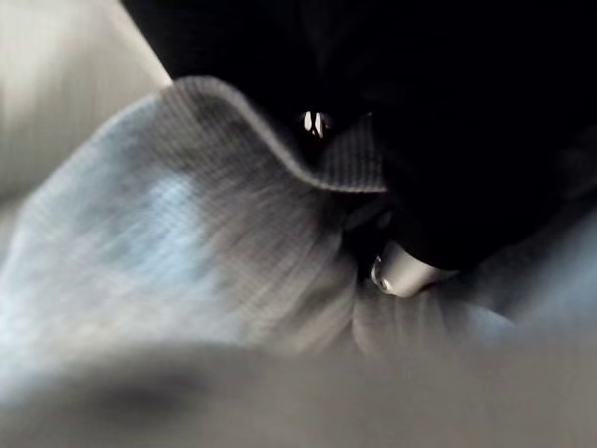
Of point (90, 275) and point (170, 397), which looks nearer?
point (90, 275)

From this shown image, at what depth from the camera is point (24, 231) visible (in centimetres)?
9.7

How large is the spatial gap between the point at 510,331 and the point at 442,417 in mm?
40

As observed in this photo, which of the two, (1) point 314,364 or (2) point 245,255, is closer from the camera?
(2) point 245,255

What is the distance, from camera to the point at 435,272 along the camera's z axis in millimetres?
83

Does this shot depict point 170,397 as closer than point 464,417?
No

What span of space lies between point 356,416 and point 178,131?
118mm

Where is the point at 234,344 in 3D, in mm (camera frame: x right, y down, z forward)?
(-26, 39, 109)

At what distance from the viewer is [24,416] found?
11.4cm

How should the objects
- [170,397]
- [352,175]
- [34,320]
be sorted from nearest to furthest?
[352,175]
[34,320]
[170,397]

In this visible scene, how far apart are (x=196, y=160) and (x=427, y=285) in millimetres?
81

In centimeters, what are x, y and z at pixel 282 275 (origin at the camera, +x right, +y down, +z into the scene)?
(-0.7, 1.1, 9.3)

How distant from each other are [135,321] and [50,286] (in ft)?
0.100

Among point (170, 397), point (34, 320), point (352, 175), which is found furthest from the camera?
point (170, 397)

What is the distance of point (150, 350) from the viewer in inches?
4.29

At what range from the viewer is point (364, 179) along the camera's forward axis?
0.080 m

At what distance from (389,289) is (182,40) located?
0.289 ft

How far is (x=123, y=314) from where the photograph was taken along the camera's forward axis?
100mm

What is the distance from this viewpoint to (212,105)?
0.083 m

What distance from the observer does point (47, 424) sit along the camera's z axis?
4.50 inches

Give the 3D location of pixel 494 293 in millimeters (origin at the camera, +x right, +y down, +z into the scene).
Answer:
(58, 16, 89)

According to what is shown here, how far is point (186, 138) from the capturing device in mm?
87
